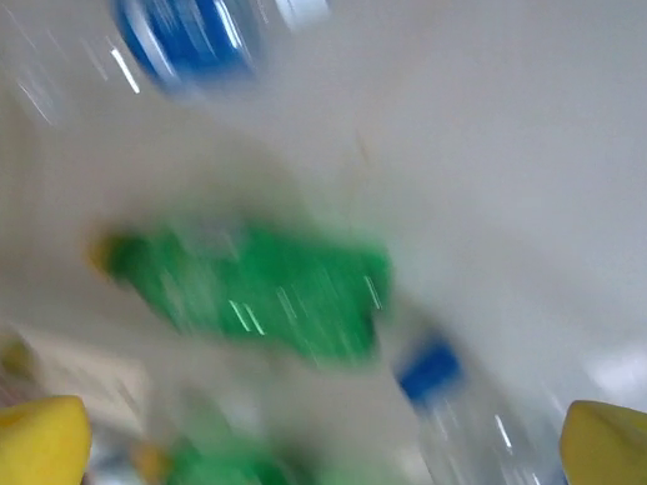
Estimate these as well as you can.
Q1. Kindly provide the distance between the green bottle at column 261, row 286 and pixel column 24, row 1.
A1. About 244 millimetres apart.

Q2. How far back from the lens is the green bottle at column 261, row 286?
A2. About 214 millimetres from the camera.

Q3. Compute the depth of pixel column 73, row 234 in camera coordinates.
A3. I'd estimate 305 millimetres.

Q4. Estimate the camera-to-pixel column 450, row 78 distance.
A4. Looks like 240 millimetres.

